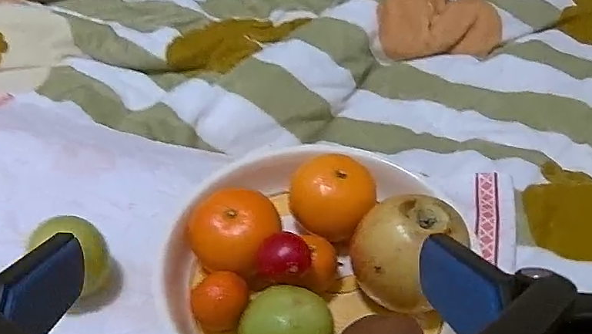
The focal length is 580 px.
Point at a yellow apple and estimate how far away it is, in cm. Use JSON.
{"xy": [393, 247], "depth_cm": 30.5}
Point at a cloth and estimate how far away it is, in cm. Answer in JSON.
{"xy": [55, 170], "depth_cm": 44.2}
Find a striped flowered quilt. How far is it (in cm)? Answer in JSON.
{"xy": [279, 32], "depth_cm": 87.9}
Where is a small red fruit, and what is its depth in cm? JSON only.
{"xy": [282, 255], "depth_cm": 30.9}
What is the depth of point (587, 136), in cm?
69.1
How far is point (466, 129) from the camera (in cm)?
73.4
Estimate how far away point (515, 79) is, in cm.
80.0
